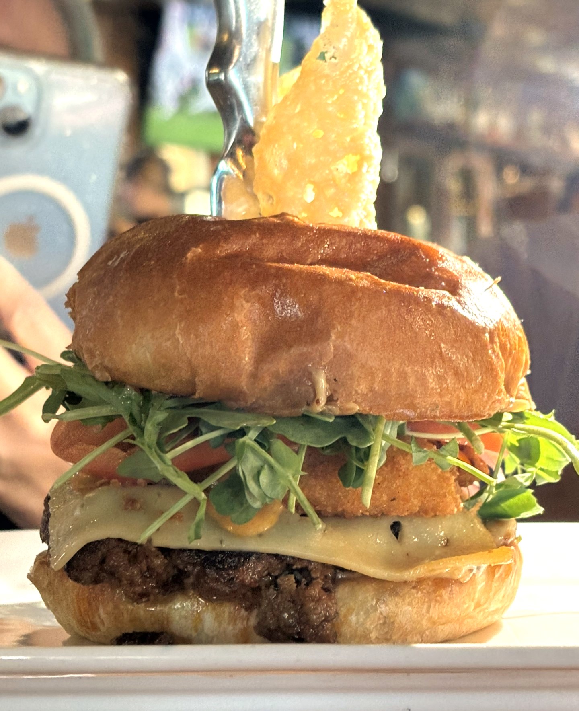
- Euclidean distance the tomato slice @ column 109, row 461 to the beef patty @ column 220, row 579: 4 centimeters
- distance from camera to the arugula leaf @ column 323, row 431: 28 centimeters
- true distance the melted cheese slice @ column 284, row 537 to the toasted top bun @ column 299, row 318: 5 centimeters
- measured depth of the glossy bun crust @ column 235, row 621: 29 centimeters
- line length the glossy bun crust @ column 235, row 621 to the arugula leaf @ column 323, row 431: 5 centimeters
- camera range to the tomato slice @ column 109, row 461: 30 centimeters
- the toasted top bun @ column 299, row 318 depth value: 27 centimeters
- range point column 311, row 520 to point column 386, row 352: 4 centimeters
